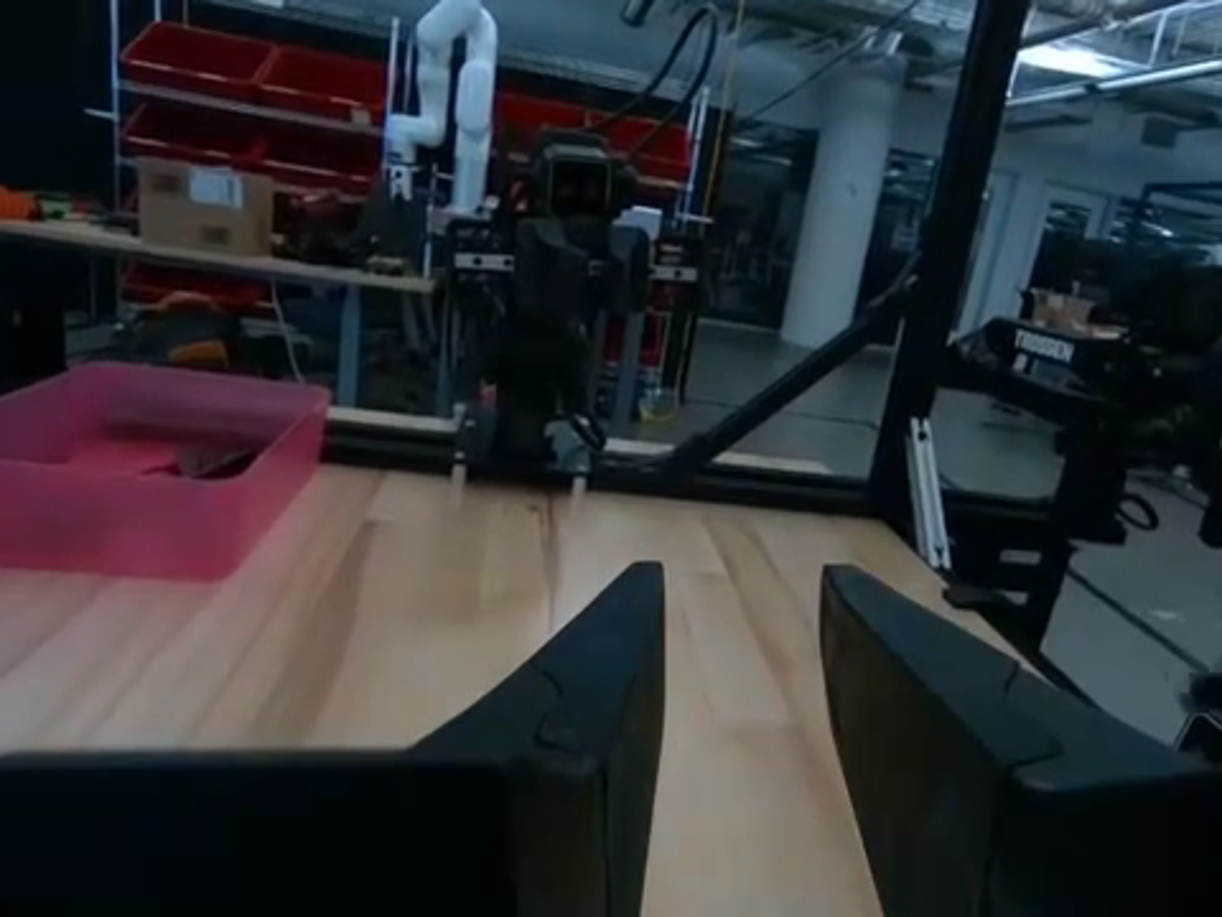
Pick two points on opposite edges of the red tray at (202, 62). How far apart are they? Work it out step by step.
Physical size ≈ 56.1 cm
Edge pixels: (128, 47), (260, 73)
Size in pixels = sqrt((260 - 128)^2 + (73 - 47)^2) = 135 px
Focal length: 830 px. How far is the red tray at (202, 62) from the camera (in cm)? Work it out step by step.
Depth = focal length * physical size / size in pixels = 830 * 56.1 / 135 = 344.9 cm
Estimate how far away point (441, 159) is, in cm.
250.0
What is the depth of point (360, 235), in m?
2.71
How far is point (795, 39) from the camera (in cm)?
502.2
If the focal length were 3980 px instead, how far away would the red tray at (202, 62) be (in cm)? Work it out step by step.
Depth = focal length * physical size / size in pixels = 3980 * 56.1 / 135 = 1653.9 cm
